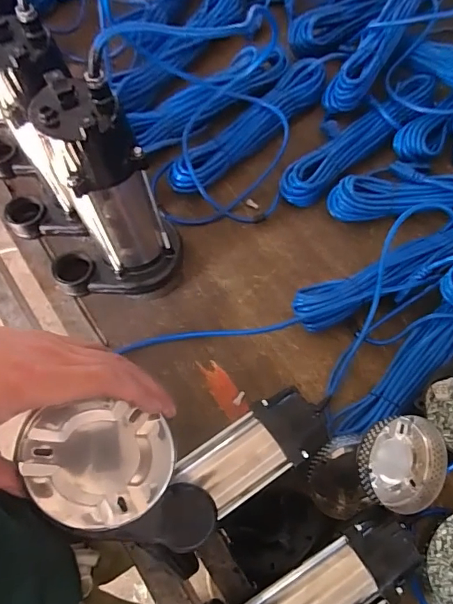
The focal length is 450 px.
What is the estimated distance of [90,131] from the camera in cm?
49.1

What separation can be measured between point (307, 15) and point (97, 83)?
1.980 feet

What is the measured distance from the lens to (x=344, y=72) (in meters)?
0.846

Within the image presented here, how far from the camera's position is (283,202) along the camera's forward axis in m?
0.767

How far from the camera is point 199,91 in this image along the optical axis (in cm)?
85.3

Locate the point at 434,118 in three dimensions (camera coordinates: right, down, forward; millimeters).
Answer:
(353, -290, 786)

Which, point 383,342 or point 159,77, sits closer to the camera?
point 383,342

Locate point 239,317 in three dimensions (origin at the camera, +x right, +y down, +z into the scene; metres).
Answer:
(0.023, 0.034, 0.670)

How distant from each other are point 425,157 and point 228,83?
1.174 feet

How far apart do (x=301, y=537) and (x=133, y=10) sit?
3.200 feet

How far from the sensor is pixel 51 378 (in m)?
0.298

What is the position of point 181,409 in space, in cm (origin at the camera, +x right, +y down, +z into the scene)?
(-5.7, 15.5, 60.8)

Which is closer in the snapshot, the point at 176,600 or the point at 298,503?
the point at 176,600

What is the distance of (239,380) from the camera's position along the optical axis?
2.021 feet

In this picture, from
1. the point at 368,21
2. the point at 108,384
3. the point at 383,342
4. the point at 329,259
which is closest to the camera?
the point at 108,384

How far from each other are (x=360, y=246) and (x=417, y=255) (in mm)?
98

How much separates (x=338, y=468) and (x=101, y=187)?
0.411 metres

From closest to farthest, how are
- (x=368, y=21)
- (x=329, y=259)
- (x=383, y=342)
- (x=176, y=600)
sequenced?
(x=176, y=600), (x=383, y=342), (x=329, y=259), (x=368, y=21)

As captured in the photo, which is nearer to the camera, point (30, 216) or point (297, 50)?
point (30, 216)

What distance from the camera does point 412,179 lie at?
72.7 cm

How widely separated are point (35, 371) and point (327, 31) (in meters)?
0.901

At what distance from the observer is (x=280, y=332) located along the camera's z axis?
2.141 feet

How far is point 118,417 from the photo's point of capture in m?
0.336
